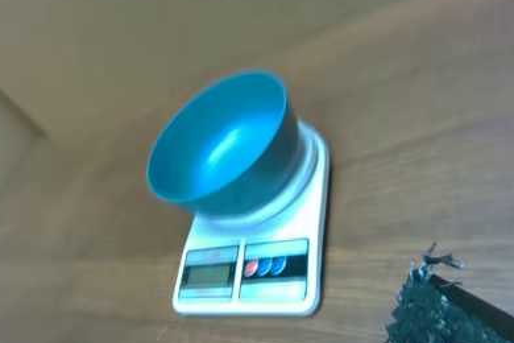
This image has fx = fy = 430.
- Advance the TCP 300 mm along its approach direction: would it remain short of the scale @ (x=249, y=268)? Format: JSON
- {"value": false}
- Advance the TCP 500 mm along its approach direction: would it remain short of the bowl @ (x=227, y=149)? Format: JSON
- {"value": false}
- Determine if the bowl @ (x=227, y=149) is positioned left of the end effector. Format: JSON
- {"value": false}
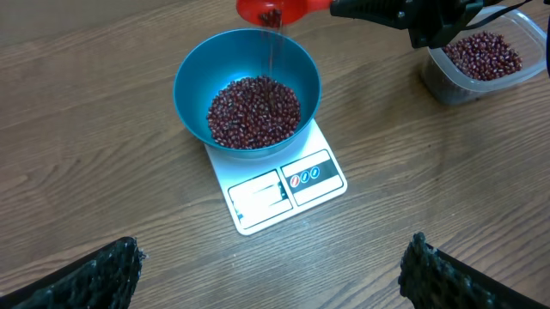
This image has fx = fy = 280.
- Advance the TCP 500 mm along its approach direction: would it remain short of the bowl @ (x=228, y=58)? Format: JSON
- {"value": false}
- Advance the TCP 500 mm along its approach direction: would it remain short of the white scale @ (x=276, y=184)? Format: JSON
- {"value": false}
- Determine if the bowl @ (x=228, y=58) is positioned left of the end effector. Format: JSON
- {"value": true}
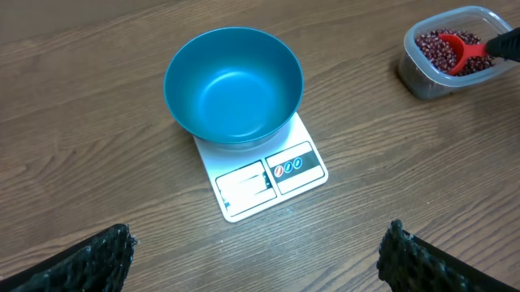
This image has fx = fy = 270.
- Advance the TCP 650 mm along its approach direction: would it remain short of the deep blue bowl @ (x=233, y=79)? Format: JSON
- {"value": false}
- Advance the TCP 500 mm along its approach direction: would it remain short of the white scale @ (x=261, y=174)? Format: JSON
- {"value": false}
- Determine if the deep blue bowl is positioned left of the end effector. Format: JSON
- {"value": true}
